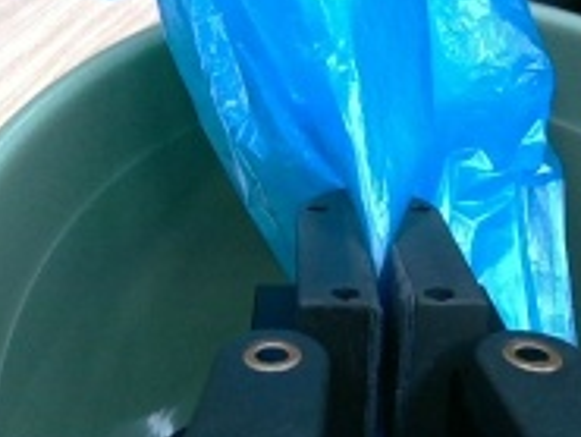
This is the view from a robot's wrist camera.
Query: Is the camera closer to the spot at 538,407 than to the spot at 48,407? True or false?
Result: true
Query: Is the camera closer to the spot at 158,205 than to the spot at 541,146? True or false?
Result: false
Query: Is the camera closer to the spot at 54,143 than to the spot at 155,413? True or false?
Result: true
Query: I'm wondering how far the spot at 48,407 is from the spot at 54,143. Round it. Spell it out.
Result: six centimetres
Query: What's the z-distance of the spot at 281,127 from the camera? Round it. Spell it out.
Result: twelve centimetres
